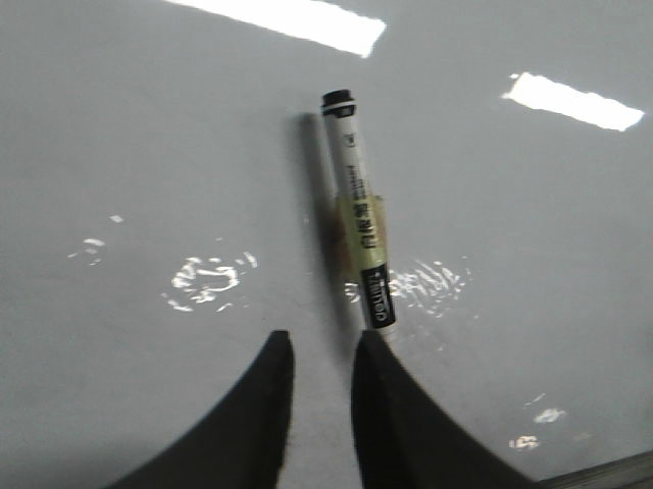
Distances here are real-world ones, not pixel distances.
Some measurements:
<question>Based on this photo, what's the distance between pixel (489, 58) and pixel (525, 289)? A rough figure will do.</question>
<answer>Straight line: 14 centimetres.</answer>
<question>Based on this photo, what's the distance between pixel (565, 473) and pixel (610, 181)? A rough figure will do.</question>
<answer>Straight line: 19 centimetres.</answer>
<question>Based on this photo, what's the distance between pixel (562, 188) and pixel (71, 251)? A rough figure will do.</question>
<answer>Straight line: 28 centimetres.</answer>
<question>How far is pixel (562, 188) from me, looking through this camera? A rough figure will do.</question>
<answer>Depth: 32 centimetres.</answer>
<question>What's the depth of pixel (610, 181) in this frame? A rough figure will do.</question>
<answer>Roughly 34 centimetres.</answer>
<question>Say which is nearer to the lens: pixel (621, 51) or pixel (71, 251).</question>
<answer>Pixel (71, 251) is the nearer one.</answer>
